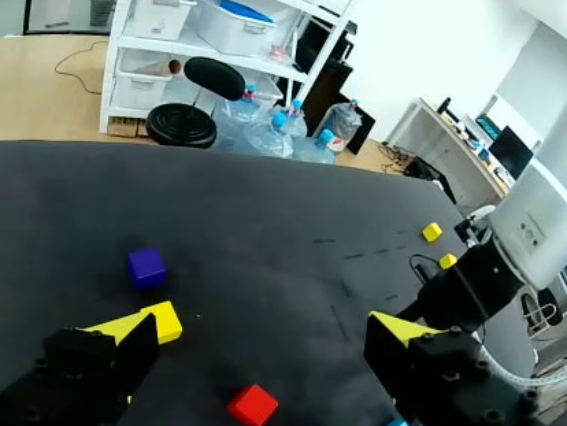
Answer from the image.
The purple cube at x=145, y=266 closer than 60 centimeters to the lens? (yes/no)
Yes
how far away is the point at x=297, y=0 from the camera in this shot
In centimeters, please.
The camera is 116.1 centimeters from the point at x=297, y=0.
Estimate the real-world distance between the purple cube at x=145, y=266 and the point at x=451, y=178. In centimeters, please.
Around 354.9 centimeters, point to point.
